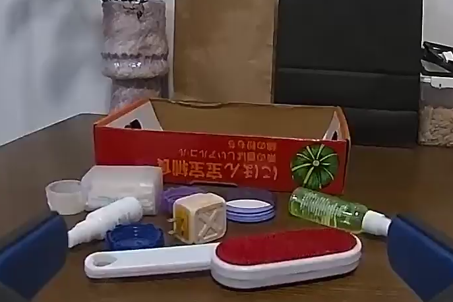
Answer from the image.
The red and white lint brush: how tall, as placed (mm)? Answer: 30
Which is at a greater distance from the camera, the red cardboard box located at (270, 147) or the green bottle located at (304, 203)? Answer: red cardboard box
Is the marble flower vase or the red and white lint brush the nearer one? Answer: red and white lint brush
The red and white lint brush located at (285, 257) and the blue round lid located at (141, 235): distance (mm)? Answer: 140
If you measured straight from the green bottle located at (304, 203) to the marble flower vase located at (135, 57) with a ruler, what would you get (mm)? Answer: 500
